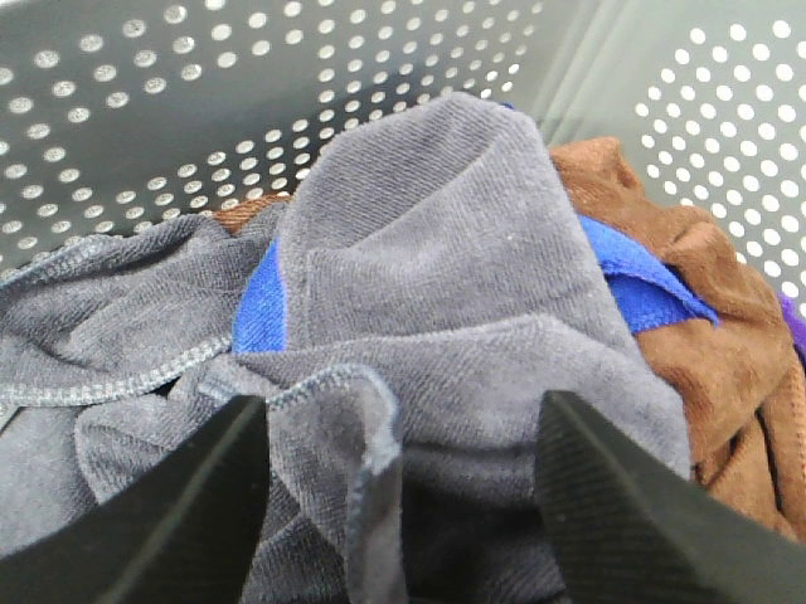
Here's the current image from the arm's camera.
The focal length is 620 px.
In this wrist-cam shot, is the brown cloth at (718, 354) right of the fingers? yes
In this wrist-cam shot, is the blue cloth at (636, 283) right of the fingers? yes
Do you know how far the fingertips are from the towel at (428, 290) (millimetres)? 53 millimetres
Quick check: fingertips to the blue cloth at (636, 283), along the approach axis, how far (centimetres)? 7.5 centimetres
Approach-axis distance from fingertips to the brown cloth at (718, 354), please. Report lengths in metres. 0.068 metres
